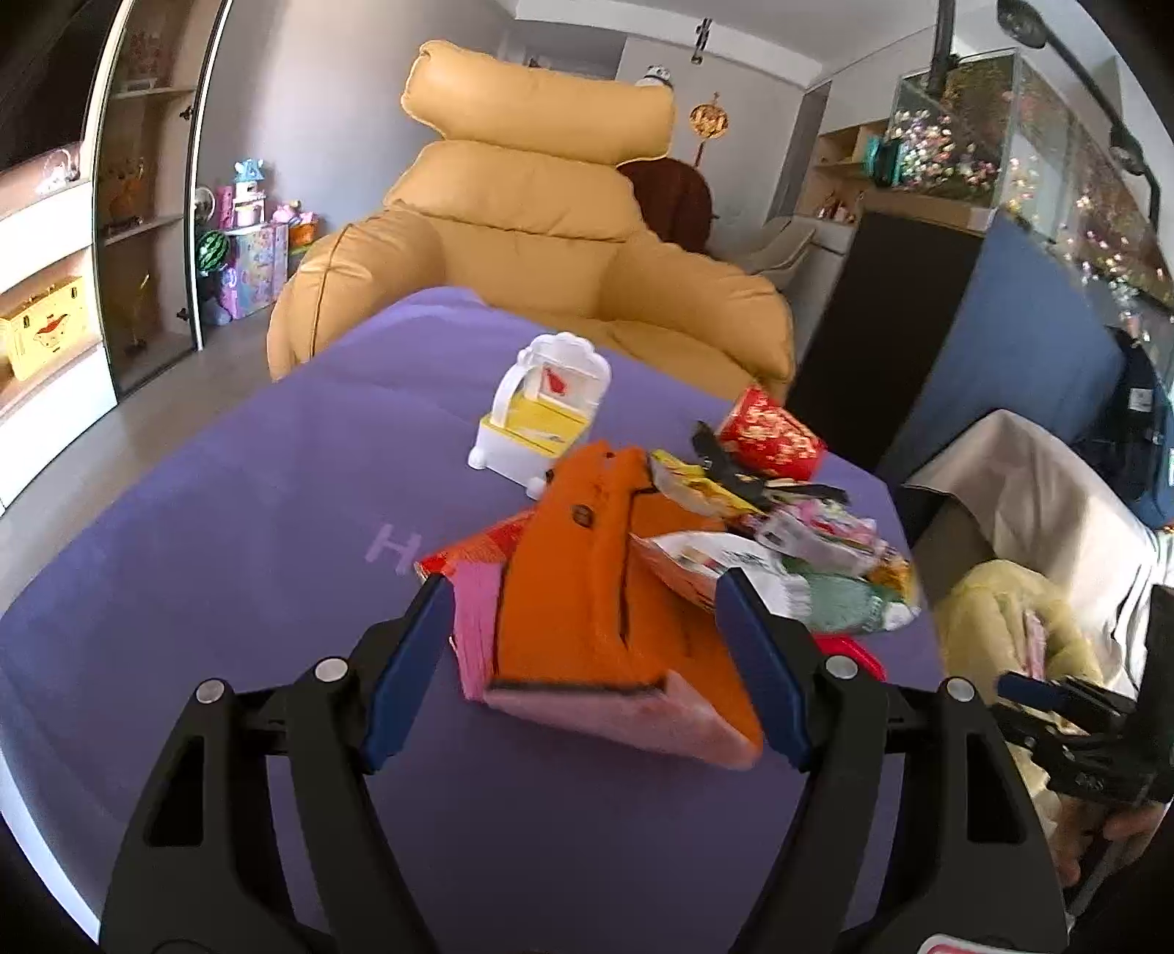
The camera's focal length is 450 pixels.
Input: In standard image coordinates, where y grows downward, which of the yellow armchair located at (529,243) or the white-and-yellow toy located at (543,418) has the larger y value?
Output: The white-and-yellow toy
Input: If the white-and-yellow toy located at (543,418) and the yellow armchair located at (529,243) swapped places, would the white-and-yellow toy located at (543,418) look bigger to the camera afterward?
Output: No
